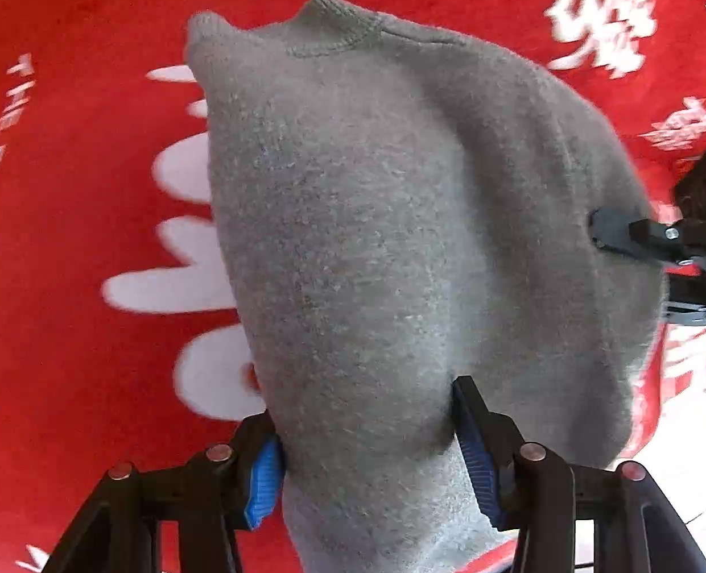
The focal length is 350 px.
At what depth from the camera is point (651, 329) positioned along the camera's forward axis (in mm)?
134

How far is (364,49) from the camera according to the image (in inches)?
4.98

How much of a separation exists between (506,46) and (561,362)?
28.9cm

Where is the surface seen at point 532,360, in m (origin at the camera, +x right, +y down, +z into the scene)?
(0.077, 0.032, 0.135)

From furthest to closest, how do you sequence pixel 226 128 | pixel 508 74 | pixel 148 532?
pixel 508 74 > pixel 226 128 > pixel 148 532

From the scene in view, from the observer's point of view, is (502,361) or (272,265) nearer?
(272,265)

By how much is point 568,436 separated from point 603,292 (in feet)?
0.237

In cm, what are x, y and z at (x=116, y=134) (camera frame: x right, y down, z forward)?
(-15.7, -9.9, 17.5)

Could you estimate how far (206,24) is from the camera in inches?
4.01

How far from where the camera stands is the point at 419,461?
0.313 feet

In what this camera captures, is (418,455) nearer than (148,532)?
No

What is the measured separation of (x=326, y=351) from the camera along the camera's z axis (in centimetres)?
9.6

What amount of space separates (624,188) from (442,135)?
109mm

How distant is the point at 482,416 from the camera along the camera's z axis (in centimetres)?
9.0

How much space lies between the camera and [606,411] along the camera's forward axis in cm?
13.1

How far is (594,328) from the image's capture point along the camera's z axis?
13.1 cm

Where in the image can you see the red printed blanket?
[61,191]

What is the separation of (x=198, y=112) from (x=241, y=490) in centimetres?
22.4
